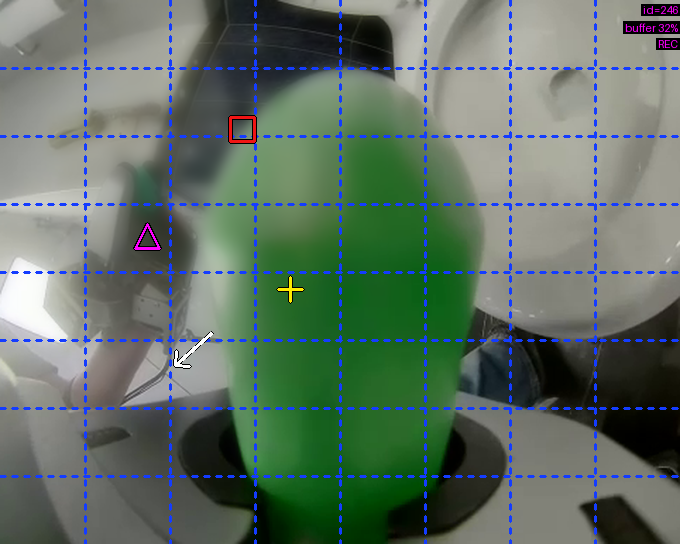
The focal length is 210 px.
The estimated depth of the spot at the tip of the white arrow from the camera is 1.08 m.
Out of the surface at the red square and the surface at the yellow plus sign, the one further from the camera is the surface at the red square.
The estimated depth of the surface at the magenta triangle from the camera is 0.17 m.
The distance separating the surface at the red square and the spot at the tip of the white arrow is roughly 1.39 m.
